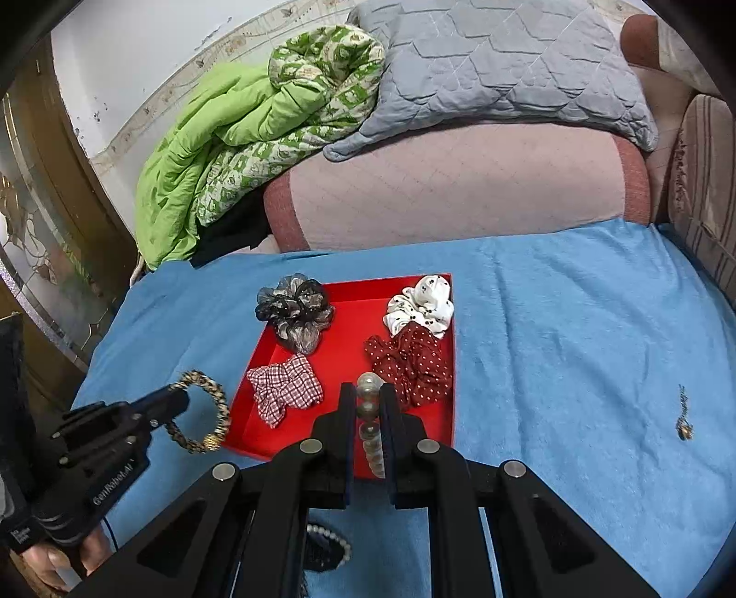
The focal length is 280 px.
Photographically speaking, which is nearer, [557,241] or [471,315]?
[471,315]

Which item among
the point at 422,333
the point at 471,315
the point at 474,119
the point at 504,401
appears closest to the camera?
the point at 504,401

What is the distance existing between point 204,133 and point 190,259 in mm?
314

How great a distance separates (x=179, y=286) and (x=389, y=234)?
1.599 feet

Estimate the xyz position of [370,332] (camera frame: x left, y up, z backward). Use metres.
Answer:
(-0.009, -0.019, -0.343)

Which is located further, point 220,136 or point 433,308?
point 220,136

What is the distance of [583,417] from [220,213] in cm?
71.9

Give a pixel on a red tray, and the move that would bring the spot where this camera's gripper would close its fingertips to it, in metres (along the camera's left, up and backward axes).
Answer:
(341,336), offset (0.029, 0.012, -0.223)

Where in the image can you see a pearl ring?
(327, 543)

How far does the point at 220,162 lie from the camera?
0.51 m

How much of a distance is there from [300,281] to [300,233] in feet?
0.66

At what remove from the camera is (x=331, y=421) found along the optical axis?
0.09 m

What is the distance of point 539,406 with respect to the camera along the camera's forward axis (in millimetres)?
222

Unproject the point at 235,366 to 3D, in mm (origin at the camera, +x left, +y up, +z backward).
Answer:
(181, -70, -369)

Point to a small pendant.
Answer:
(683, 419)

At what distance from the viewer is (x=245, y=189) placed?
501 millimetres

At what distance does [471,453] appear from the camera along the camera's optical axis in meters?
0.22

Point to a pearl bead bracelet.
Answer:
(370, 423)

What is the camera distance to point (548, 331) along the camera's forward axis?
26.8 cm

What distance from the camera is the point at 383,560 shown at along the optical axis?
170 mm

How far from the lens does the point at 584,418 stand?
0.19 metres
